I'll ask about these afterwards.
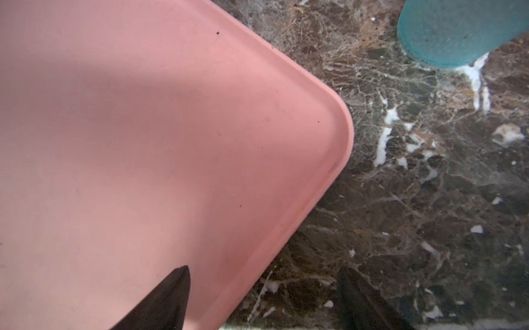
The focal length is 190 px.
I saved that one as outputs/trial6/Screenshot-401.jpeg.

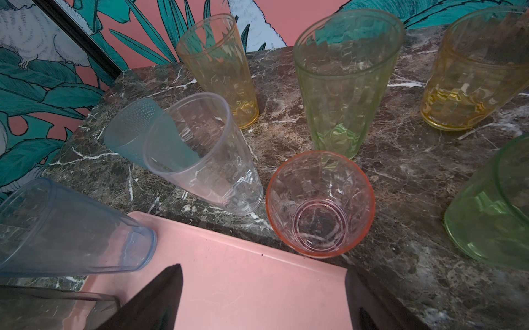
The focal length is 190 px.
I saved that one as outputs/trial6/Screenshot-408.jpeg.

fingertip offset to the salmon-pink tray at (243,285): 1 in left, then 5 in down, then 3 in forward.
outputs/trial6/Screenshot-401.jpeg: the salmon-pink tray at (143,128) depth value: 6 in.
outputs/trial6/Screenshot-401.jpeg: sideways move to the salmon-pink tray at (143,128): 4 in left.
